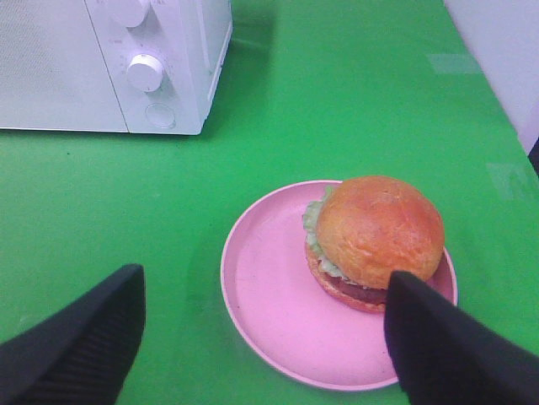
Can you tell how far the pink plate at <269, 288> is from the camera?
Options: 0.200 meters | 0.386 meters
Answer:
0.386 meters
